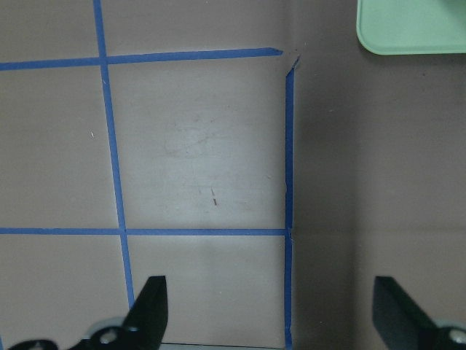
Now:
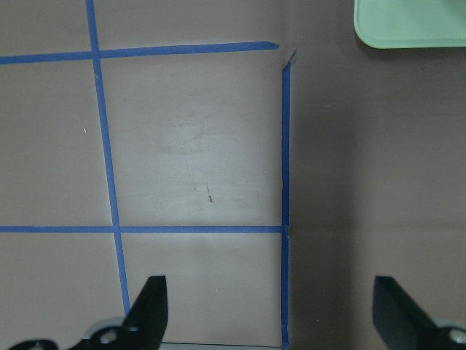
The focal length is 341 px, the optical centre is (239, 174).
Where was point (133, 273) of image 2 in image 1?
[139, 275]
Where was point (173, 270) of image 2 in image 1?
[178, 272]
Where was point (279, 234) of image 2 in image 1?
[282, 237]
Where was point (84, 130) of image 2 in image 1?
[91, 134]
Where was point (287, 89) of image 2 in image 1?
[291, 94]
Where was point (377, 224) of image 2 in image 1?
[379, 227]
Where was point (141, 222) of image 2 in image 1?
[147, 224]
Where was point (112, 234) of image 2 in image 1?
[118, 236]
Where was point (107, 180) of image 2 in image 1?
[113, 183]
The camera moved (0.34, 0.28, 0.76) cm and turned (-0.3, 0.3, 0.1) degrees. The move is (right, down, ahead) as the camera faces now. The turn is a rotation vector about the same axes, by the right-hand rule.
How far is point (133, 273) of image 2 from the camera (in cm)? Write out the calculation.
In image 1: (139, 275)
Lens distortion: small
With the camera's turn undone = (139, 275) rotated by (0.3, -0.3, -0.1) degrees = (137, 273)
Shift in x = 137 - 133 = 4 px, too small to triangulate
Estimated depth ~ 50.8 cm
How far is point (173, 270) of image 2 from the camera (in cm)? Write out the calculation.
In image 1: (178, 272)
Lens distortion: small
With the camera's turn undone = (178, 272) rotated by (0.3, -0.3, -0.1) degrees = (176, 270)
Shift in x = 176 - 173 = 3 px, too small to triangulate
Estimated depth ~ 50.1 cm
